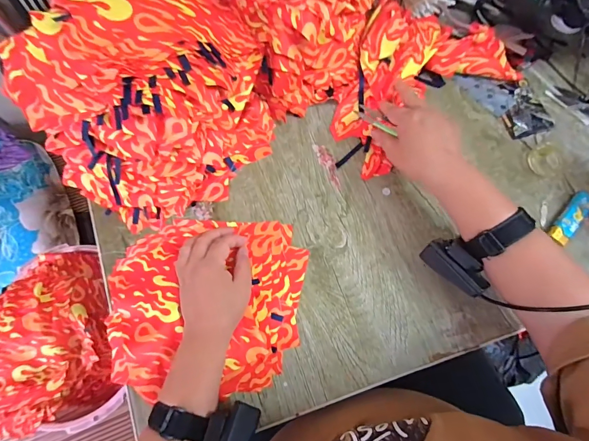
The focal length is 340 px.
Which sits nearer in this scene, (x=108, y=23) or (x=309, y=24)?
(x=108, y=23)

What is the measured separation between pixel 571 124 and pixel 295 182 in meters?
0.382

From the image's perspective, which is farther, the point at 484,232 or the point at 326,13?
the point at 326,13

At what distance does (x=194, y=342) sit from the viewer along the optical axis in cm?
34.9

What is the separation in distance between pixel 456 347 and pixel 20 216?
0.863 m

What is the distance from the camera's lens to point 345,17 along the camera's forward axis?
1.436ft

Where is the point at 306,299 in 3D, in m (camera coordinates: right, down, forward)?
(0.015, 0.097, 0.411)

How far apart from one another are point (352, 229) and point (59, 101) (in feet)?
1.136

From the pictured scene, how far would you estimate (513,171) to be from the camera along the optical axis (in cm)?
45.3

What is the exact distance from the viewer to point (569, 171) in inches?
17.50

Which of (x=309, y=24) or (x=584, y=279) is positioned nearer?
(x=584, y=279)

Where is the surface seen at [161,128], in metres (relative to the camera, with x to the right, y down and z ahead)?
(-0.134, -0.092, 0.339)

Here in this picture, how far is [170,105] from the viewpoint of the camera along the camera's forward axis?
12.79 inches

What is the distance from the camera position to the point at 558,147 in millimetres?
451

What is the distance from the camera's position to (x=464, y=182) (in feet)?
1.117

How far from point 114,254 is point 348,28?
0.426 meters

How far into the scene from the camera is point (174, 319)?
15.36 inches

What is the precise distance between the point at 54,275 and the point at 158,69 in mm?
479

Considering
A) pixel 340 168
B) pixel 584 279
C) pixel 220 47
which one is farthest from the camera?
pixel 340 168

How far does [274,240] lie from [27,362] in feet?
1.543

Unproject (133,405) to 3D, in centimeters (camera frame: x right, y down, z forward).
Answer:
(-18.4, 21.2, 38.2)

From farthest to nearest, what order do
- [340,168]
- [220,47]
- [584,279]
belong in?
1. [340,168]
2. [220,47]
3. [584,279]

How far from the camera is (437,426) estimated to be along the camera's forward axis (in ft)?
0.876
